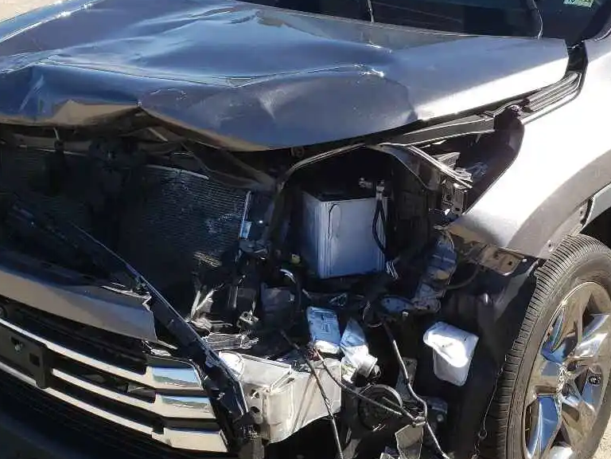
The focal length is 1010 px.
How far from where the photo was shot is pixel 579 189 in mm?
2797

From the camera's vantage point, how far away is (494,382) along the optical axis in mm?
2571

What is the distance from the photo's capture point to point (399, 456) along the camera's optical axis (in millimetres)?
2445

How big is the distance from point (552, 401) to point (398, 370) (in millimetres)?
694

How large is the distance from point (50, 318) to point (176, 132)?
0.57m

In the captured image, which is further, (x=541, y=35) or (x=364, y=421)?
(x=541, y=35)

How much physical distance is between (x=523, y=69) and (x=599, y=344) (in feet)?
3.11

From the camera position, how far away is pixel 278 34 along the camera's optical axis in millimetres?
3187

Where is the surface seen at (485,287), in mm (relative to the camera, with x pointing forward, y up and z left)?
(2564, -149, -464)

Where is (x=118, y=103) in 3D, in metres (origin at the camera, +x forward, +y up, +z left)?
(2.54, 0.31, 0.46)

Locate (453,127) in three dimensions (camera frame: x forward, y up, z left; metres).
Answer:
(2.63, 0.27, -0.39)

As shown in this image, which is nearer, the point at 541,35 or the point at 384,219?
the point at 384,219

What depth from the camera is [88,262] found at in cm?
271

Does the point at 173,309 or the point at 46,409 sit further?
the point at 46,409

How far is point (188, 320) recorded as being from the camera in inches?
98.6

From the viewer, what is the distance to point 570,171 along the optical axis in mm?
2766

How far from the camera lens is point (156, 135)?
2.70 metres

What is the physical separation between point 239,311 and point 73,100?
2.23 feet

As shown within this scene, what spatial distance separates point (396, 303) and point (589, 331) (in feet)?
2.87

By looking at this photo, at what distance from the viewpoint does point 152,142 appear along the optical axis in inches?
112

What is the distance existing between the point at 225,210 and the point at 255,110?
0.45 m
